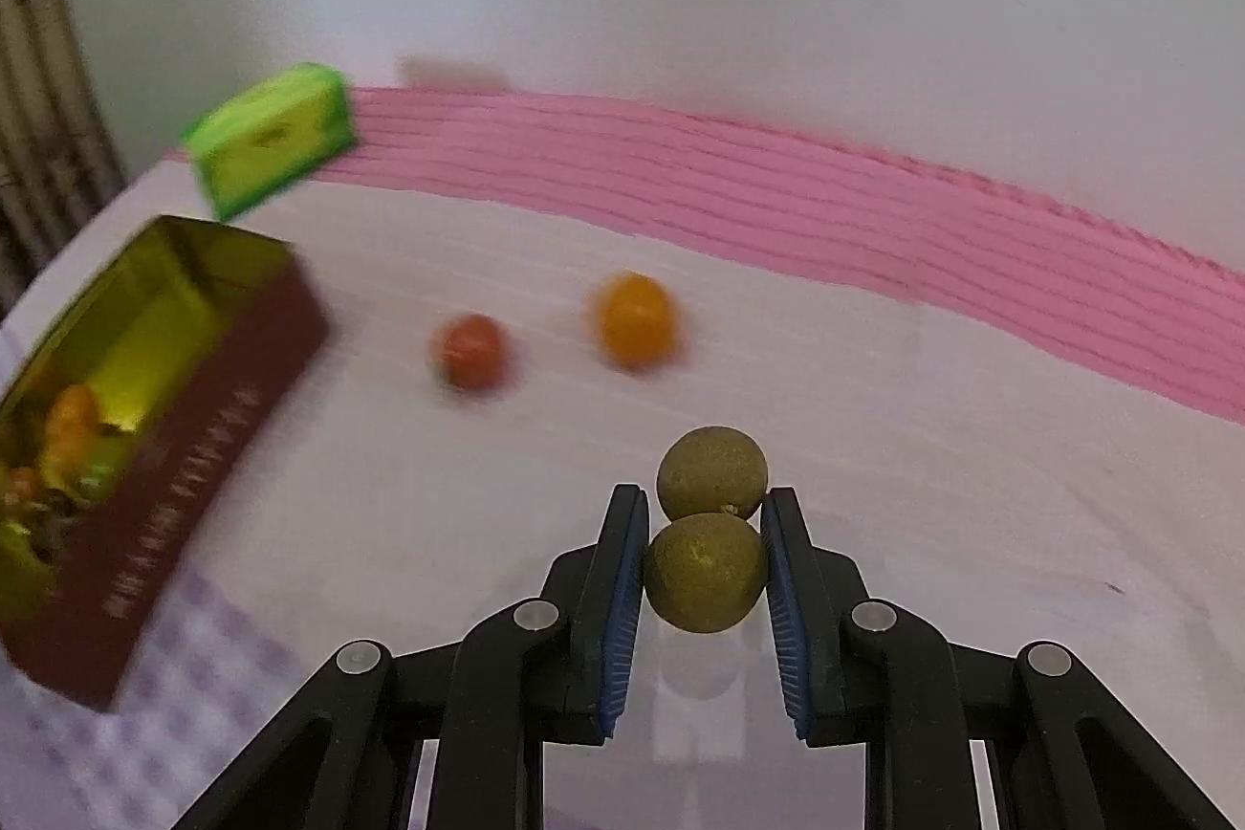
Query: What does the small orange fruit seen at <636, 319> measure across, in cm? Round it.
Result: Edge to edge, the small orange fruit seen at <636, 319> spans 4 cm.
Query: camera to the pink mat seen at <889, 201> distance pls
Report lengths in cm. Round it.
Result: In this image, the depth of the pink mat seen at <889, 201> is roughly 33 cm.
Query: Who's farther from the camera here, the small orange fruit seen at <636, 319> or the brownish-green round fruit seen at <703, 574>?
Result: When the small orange fruit seen at <636, 319> and the brownish-green round fruit seen at <703, 574> are compared by camera distance, the farther is the small orange fruit.
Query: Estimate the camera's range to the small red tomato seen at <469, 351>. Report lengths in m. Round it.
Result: The estimated depth of the small red tomato seen at <469, 351> from the camera is 0.22 m.
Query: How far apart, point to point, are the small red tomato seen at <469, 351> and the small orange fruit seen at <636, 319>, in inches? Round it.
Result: The vector from the small red tomato seen at <469, 351> to the small orange fruit seen at <636, 319> has a length of 3 in.
